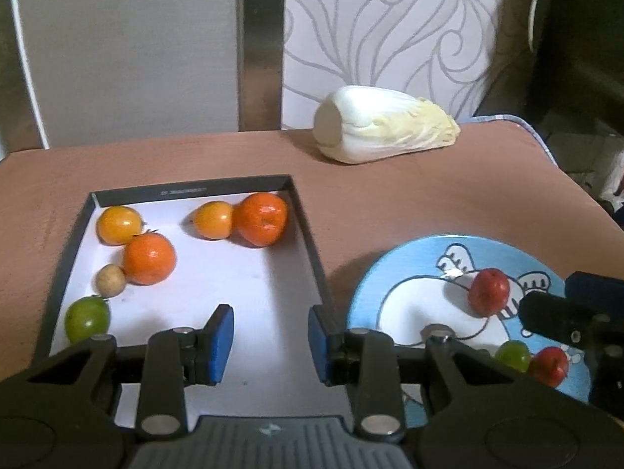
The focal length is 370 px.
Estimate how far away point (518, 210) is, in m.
0.351
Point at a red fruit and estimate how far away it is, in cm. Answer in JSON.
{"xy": [489, 291], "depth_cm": 22.8}
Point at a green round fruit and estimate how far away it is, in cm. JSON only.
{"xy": [88, 318], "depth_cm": 21.2}
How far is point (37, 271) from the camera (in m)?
0.271
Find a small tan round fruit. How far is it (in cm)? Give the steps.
Location: (110, 280)
Edges: (104, 266), (114, 296)
Apparent size = √((114 − 104)² + (296 − 266)²) = 32 px
True size ≈ 2.2 cm
Distance = focal length × true size / apparent size = 370 × 2.2 / 32 = 25.4 cm
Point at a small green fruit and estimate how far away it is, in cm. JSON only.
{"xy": [513, 354], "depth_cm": 19.4}
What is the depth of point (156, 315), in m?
0.243
